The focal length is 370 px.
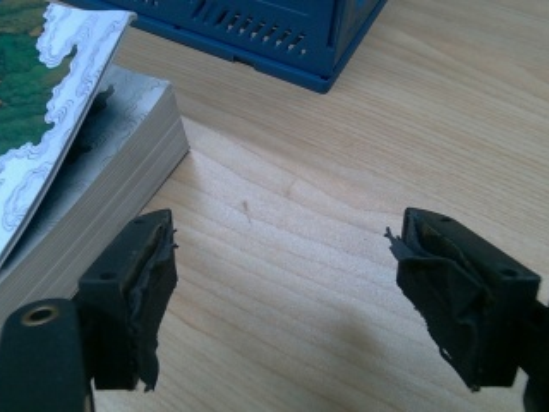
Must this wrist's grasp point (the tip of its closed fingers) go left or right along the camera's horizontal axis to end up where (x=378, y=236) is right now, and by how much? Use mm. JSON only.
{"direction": "right", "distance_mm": 35}

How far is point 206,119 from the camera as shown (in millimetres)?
166

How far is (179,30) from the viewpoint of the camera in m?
0.19

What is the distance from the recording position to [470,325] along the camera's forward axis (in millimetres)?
71

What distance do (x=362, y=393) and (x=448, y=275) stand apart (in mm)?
55

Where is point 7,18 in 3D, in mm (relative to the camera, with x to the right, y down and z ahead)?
(-86, -61, 115)

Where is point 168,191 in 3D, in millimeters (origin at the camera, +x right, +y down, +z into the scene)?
(-42, -6, 146)

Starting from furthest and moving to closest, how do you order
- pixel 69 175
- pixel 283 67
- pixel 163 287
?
pixel 283 67
pixel 69 175
pixel 163 287

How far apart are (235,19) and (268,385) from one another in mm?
151

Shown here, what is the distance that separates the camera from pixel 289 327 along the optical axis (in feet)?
0.40

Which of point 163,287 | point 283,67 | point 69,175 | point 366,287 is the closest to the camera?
point 163,287

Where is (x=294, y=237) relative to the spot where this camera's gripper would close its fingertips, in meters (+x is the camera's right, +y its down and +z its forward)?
(0.004, 0.005, 0.024)

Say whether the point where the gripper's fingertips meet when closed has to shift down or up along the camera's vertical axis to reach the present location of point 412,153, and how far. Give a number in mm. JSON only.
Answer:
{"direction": "up", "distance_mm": 28}

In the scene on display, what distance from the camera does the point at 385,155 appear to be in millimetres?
157

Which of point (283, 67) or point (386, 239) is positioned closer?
point (386, 239)

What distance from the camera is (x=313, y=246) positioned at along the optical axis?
13.5 cm

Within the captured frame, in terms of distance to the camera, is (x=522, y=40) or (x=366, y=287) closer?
(x=366, y=287)

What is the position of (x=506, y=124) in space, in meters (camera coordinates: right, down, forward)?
(0.102, -0.036, 0.168)

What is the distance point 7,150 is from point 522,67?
220 mm

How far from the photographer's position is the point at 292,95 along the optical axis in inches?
6.87

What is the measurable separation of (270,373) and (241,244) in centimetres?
4.4

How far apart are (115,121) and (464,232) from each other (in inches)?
4.07

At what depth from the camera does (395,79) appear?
181 millimetres

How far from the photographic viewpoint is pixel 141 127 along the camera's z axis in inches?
4.65

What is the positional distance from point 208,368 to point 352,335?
0.152 feet

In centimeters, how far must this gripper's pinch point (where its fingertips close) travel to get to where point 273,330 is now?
3.5

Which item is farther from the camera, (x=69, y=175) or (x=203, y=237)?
(x=203, y=237)
